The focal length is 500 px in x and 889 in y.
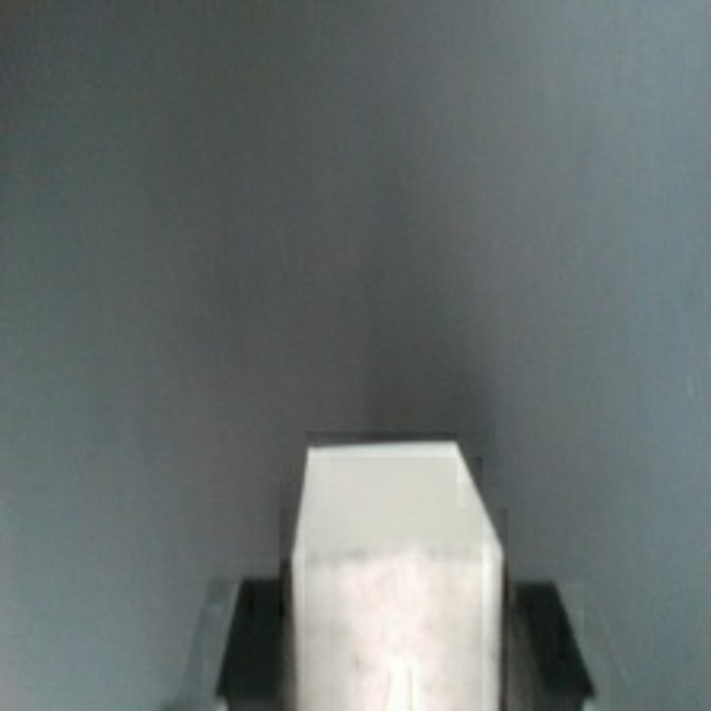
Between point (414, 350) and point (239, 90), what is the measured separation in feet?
0.163

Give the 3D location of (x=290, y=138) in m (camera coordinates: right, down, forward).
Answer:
(-0.015, -0.026, 0.109)

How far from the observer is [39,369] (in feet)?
0.372

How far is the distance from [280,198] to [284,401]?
0.084ft

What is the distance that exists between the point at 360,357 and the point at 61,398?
0.068 metres

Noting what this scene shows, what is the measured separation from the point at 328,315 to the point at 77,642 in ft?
0.240

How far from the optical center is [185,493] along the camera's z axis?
0.115 meters

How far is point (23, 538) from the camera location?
4.57 inches

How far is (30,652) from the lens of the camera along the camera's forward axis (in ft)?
0.387

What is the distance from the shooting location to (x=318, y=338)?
0.112 metres

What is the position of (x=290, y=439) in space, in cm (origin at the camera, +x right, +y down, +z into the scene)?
(-1.6, 1.2, 11.4)

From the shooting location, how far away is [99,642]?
0.387ft

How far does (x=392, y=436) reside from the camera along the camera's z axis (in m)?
0.114

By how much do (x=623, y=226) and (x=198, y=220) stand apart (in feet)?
0.305

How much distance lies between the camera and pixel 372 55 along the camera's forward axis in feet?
0.354

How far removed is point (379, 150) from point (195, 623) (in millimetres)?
74

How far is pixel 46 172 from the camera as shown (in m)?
0.110

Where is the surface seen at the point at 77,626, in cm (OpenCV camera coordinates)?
(-6.6, 3.6, 11.8)
